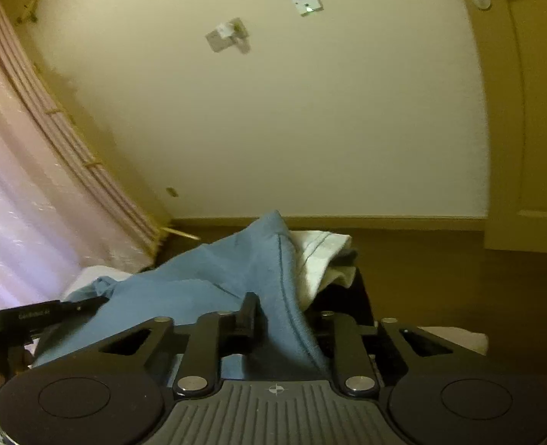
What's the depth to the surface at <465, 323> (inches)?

30.9 in

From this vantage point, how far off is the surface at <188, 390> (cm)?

5.2 cm

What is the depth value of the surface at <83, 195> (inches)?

54.7 in

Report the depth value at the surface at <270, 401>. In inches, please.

2.0 in

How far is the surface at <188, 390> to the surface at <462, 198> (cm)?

117.9 cm

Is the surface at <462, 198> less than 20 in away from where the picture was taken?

no

